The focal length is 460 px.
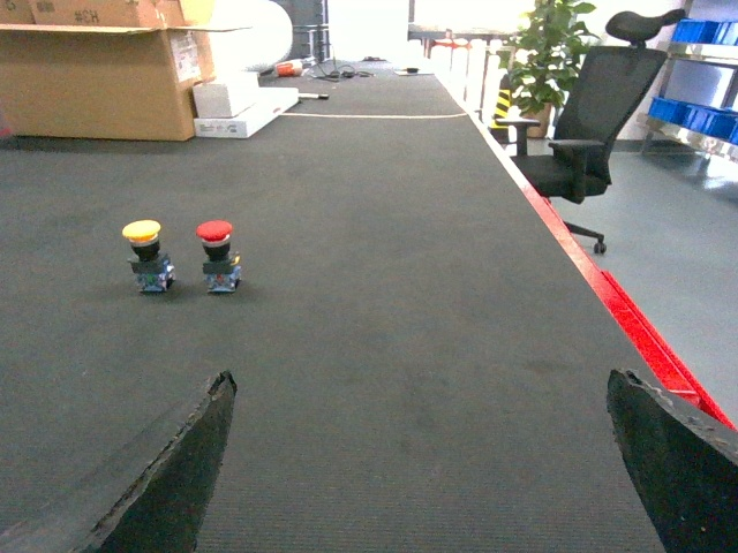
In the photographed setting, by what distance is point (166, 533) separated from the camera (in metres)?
0.076

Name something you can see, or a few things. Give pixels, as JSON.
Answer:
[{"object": "office chair", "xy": [582, 121]}]

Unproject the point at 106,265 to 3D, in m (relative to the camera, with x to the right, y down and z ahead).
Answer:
(-0.343, -0.029, 0.587)

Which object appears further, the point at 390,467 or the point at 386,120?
the point at 386,120

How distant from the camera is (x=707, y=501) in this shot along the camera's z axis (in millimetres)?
75

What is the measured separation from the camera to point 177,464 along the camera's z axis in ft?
0.251

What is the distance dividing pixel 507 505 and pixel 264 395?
0.684 ft

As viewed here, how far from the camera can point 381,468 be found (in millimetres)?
336

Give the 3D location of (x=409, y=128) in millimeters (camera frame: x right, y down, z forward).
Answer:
(90, -440, 1275)

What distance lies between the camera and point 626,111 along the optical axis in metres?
1.973

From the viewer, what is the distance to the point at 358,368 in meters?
0.428

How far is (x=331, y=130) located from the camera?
1244 mm

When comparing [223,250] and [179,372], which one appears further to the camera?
[223,250]

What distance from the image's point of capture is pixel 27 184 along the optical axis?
2.834 feet

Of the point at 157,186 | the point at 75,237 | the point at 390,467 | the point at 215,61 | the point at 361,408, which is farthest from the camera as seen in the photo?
the point at 215,61

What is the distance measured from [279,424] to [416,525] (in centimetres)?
13.2

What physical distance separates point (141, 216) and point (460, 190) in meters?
0.551

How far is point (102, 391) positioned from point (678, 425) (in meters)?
0.434
